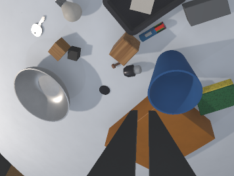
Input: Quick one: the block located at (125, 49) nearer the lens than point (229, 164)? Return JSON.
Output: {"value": true}
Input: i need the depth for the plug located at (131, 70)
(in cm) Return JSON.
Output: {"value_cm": 35.3}
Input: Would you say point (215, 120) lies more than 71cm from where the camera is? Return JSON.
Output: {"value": false}
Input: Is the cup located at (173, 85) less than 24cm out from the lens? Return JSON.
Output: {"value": false}
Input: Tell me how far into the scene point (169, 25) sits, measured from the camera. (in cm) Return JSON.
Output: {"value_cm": 31.0}
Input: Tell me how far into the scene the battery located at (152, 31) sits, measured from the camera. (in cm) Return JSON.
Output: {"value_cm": 30.9}
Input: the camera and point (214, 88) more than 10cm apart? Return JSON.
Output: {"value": true}
